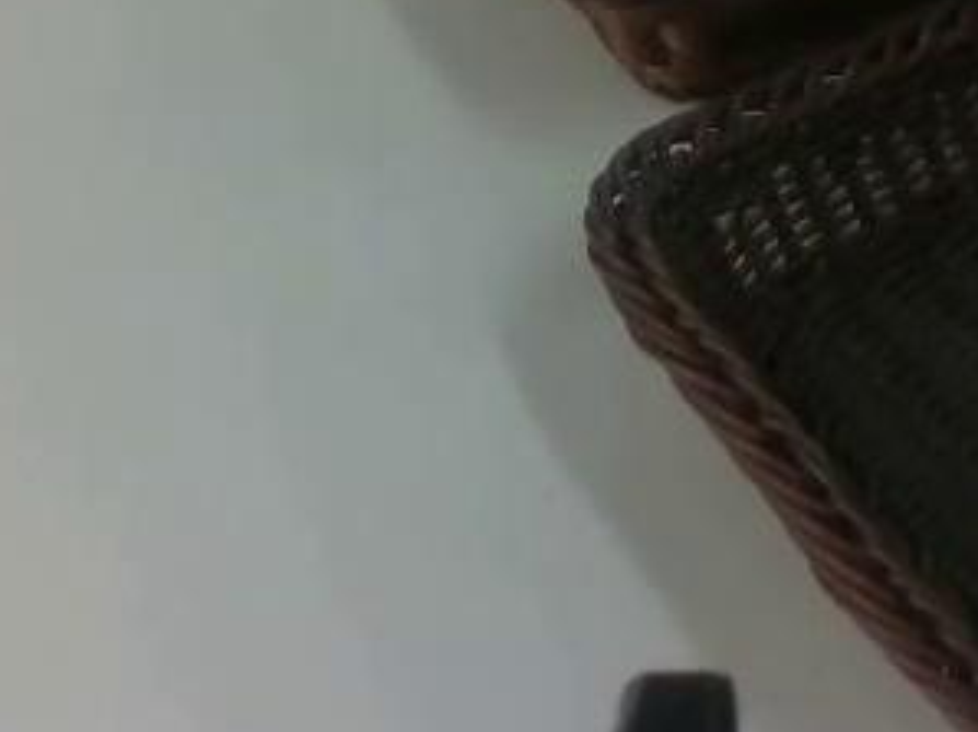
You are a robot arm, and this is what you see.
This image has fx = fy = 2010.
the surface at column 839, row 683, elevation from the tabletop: 0 millimeters.
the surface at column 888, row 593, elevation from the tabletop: 64 millimeters.
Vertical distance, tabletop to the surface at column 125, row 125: 0 millimeters.
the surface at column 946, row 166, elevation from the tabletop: 28 millimeters.
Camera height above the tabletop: 410 millimeters.
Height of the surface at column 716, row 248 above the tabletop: 38 millimeters.
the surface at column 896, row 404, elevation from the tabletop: 15 millimeters.
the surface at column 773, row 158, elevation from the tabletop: 52 millimeters.
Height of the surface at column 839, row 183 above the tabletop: 37 millimeters.
